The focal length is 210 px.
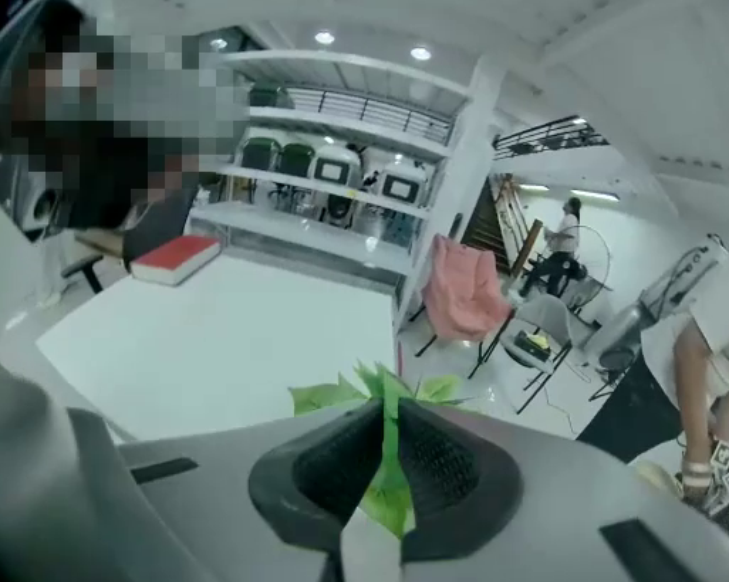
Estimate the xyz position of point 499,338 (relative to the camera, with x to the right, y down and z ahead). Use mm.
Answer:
(965, 347, 1338)

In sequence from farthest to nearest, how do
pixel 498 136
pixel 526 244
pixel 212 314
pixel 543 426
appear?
pixel 498 136 → pixel 526 244 → pixel 543 426 → pixel 212 314

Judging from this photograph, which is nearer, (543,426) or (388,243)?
(543,426)

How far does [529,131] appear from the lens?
3.908m

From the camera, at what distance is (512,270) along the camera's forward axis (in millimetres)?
3944

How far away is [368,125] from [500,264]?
13.790 ft

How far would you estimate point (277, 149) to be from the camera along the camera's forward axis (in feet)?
4.670

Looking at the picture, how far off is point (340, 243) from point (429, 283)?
2.736 feet

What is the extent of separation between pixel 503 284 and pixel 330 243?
3.644 meters

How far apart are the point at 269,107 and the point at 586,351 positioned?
4.708 metres

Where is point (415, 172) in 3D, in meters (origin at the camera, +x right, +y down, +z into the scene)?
(0.326, -0.794, 1.289)

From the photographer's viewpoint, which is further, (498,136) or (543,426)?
(498,136)

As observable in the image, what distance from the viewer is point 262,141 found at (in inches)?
53.86

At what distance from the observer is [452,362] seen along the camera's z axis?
169.7 centimetres

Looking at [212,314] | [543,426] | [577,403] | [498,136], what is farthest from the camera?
[498,136]

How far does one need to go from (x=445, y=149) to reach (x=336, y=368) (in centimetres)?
140.8

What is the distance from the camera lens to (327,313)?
590mm

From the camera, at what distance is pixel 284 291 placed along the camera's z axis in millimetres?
626

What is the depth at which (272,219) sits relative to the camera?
178.9 centimetres

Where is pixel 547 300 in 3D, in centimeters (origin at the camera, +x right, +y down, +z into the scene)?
(142.2, 7.2, 131.9)

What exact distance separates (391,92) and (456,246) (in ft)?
4.655

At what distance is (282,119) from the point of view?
4.163 ft
